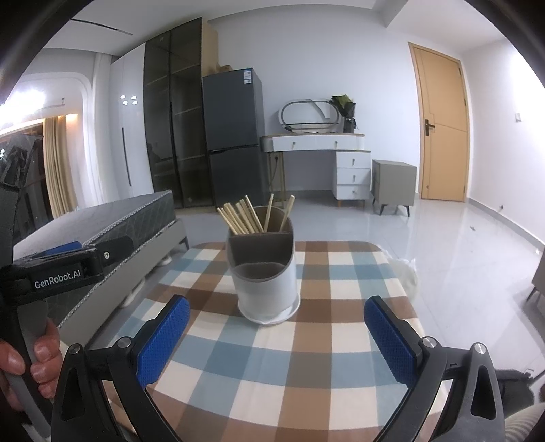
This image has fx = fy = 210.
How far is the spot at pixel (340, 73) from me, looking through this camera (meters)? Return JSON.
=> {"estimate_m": 1.730}
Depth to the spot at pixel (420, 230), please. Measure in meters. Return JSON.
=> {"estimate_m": 1.421}
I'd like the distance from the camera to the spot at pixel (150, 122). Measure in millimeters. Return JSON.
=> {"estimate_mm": 1762}
